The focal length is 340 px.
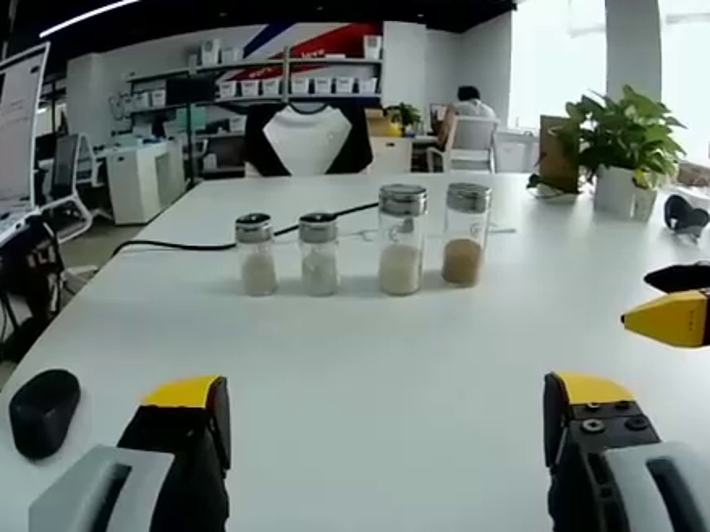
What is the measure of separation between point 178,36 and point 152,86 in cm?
90.9

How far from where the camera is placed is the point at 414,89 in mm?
4673

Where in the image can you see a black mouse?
(42, 411)

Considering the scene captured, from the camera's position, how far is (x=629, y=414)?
68 millimetres

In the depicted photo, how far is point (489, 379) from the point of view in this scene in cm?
27.0

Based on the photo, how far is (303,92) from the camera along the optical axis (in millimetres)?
4524

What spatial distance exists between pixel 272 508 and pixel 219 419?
0.126m

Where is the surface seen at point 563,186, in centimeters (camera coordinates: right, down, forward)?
(70.0, -25.5, 96.7)

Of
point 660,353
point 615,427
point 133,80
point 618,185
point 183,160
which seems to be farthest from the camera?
point 133,80

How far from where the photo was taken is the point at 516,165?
171.6 centimetres

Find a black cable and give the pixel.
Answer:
(199,248)

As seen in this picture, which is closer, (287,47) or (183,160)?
(183,160)

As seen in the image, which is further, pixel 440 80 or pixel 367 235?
pixel 440 80

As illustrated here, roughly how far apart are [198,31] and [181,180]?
263.8 cm

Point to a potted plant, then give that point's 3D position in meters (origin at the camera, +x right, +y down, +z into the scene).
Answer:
(621, 144), at (0.691, -0.301, 0.642)

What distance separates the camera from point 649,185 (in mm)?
647

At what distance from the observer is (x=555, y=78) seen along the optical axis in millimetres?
2752

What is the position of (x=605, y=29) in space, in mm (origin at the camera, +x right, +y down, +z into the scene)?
(2156, -2021, 1807)

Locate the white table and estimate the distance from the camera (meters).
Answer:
(379, 346), 0.321 meters

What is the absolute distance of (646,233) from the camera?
1.972 feet

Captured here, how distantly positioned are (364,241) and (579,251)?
0.392m

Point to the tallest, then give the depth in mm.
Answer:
(466, 236), 397 mm
